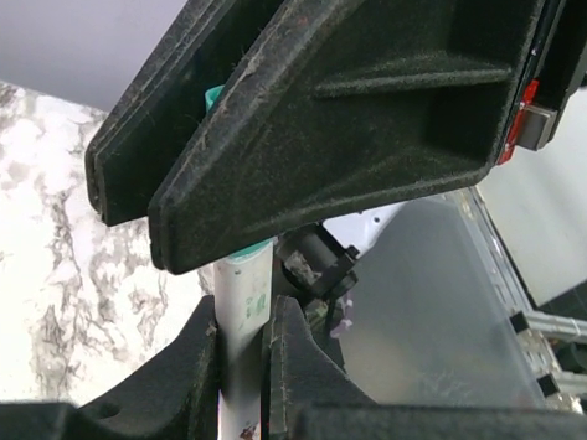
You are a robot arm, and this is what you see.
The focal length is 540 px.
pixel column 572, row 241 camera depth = 2.34 m
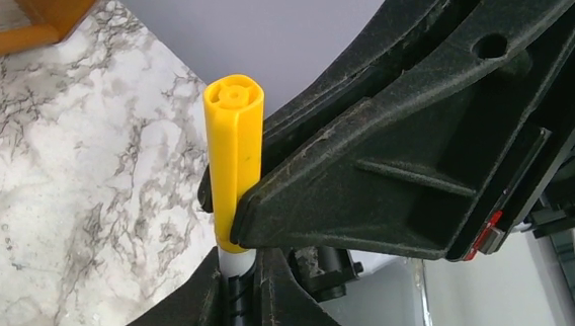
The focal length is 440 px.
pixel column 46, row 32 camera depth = 0.46 m
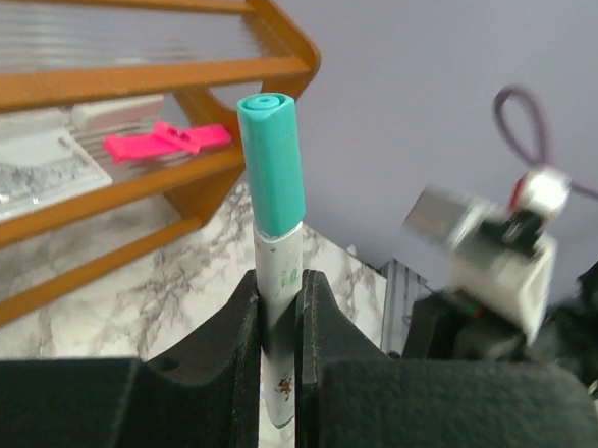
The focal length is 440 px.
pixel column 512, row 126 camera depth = 0.64 m
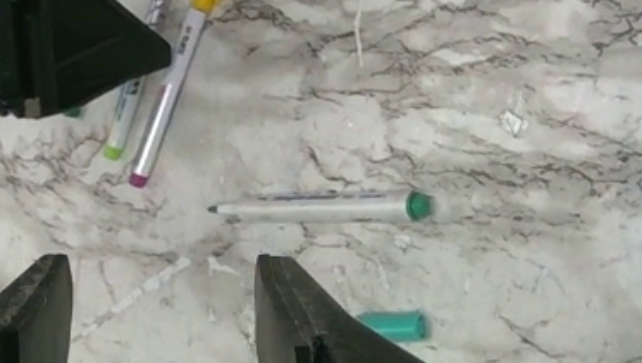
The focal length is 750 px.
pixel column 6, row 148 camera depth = 0.45 m
